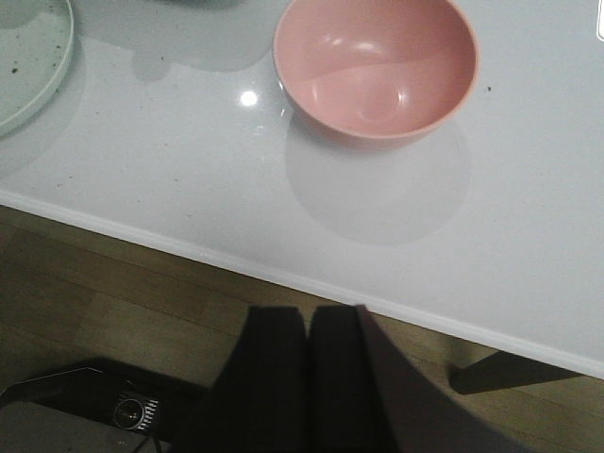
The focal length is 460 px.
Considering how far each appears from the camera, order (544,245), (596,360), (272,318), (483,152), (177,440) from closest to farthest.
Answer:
(177,440) < (272,318) < (596,360) < (544,245) < (483,152)

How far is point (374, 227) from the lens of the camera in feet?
1.068

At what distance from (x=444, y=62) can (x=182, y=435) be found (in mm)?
339

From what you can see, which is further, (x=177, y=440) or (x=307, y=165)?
(x=307, y=165)

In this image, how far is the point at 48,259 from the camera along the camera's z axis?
111.2 cm

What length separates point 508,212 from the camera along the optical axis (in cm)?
33.2

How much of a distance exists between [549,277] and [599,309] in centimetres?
3.6

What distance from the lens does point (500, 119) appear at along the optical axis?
358mm

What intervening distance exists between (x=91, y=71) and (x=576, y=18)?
1.315 ft

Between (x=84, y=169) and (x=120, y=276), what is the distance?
83.1 cm

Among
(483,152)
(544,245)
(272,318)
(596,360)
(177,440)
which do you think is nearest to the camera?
(177,440)

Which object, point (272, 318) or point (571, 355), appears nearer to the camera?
point (272, 318)

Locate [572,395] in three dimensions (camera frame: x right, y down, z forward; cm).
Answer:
(60.4, 39.8, 103.5)

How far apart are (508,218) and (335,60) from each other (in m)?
0.171

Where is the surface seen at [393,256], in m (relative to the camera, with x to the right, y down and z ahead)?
(0.064, 0.028, 0.319)

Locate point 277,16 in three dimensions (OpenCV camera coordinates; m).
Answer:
(-0.018, -0.166, 0.391)

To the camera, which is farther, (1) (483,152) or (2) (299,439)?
(1) (483,152)

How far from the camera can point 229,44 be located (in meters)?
0.378

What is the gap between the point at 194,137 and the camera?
0.347 meters

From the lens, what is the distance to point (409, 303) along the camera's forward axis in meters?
0.307

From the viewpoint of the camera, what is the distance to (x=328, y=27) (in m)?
0.340

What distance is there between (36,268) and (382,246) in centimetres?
103.8

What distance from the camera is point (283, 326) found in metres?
0.097
